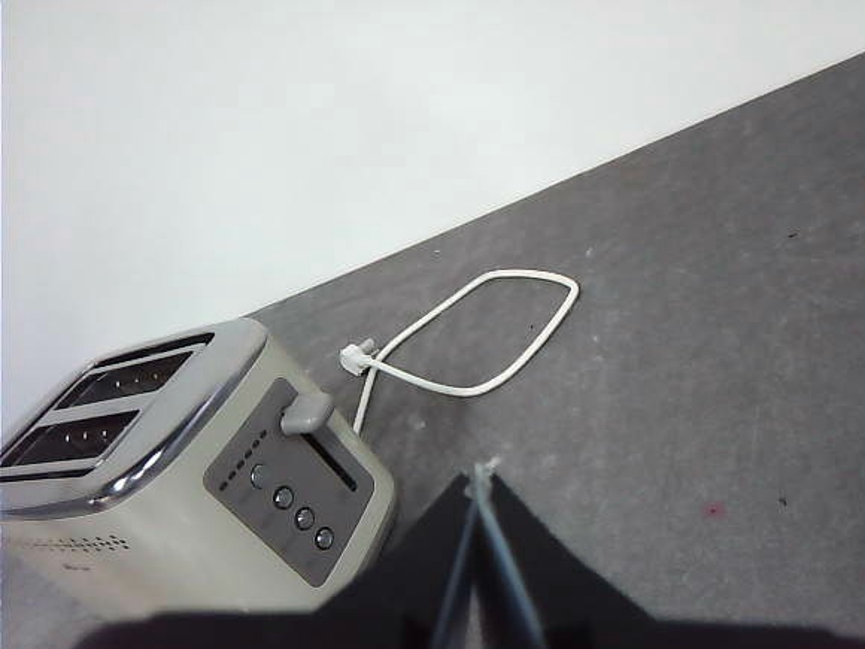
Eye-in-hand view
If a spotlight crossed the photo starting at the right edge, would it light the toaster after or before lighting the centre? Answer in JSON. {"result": "after"}
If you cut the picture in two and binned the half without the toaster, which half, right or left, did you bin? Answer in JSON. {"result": "right"}
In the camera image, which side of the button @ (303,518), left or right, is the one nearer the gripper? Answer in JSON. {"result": "right"}
